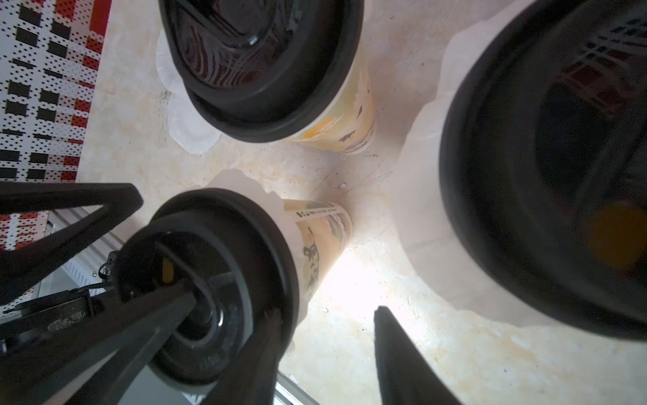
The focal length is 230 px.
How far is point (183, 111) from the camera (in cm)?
33.9
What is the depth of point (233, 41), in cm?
8.5
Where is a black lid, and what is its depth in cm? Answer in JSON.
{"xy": [264, 56], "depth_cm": 8.3}
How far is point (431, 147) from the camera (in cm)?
8.0
